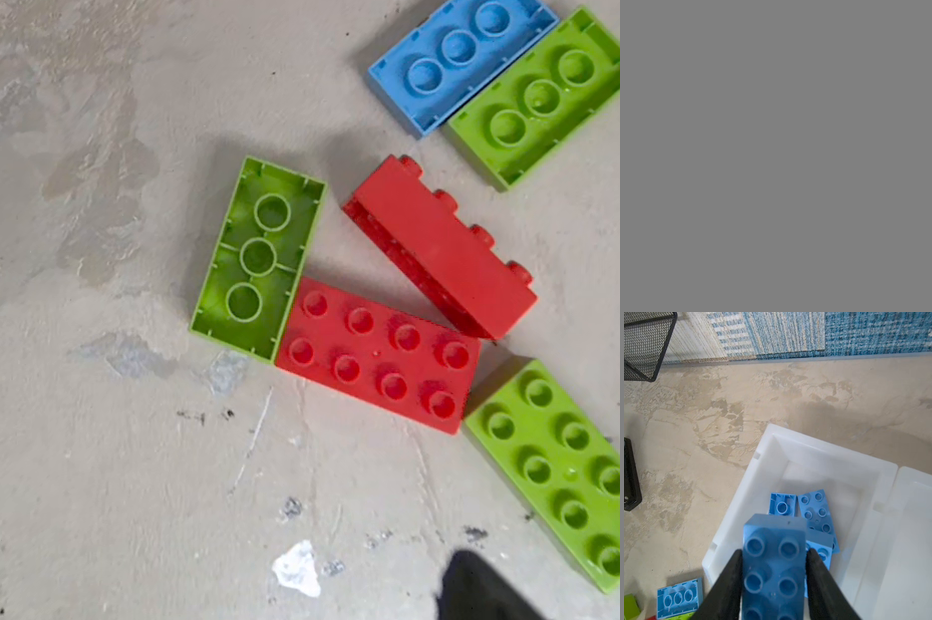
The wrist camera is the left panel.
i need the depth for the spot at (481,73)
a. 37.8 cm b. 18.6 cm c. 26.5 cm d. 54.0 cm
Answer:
c. 26.5 cm
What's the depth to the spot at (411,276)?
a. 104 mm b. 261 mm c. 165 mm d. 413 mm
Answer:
b. 261 mm
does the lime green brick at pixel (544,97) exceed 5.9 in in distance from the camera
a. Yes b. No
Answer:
a. Yes
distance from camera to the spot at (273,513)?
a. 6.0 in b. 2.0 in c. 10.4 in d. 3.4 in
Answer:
c. 10.4 in
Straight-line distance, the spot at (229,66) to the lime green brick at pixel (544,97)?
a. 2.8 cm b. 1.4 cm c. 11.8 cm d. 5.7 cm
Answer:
c. 11.8 cm
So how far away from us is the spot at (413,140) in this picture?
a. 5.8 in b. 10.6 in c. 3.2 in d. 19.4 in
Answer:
b. 10.6 in
